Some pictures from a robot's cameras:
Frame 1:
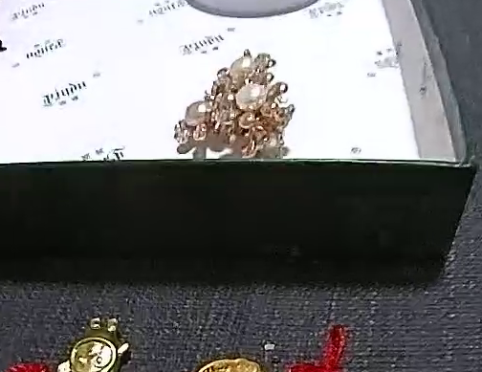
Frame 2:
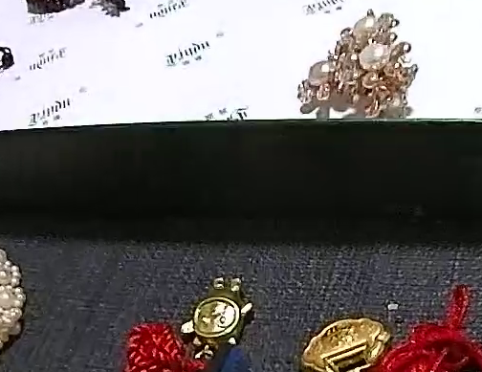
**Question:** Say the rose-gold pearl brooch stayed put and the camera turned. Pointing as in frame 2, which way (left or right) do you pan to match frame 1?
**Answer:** right

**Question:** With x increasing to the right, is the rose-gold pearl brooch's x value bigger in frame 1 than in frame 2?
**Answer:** no

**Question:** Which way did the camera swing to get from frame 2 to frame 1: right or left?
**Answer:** right

